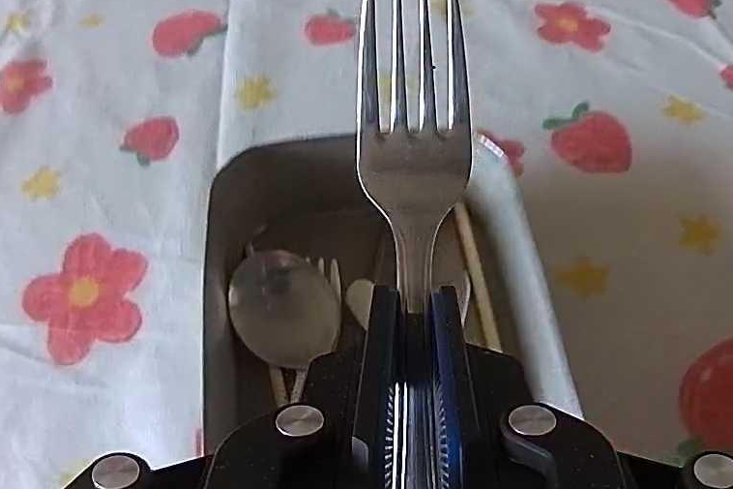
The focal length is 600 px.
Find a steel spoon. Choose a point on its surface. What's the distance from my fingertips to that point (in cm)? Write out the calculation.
Where the fingertips would meet: at (414, 311), depth ≈ 13.1 cm
Steel spoon: at (284, 306), depth ≈ 22.7 cm
Ahead = object depth - fingertip depth = 22.7 - 13.1 = 9.6 cm
Right of the fingertips ≈ -5.1 cm
Down from the fingertips ≈ 2.4 cm
Distance = √(ahead² + right² + down²) = √(9.6² + (-5.1)² + 2.4²) = 11.1 cm
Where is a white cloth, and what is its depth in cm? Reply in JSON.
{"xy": [706, 39], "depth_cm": 40.1}
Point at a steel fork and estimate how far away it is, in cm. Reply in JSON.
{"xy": [415, 172], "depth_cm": 14.5}
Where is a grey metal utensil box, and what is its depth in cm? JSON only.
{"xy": [536, 272], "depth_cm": 21.0}
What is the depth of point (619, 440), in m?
0.219
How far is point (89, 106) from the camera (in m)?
0.330
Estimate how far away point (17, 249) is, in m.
0.261
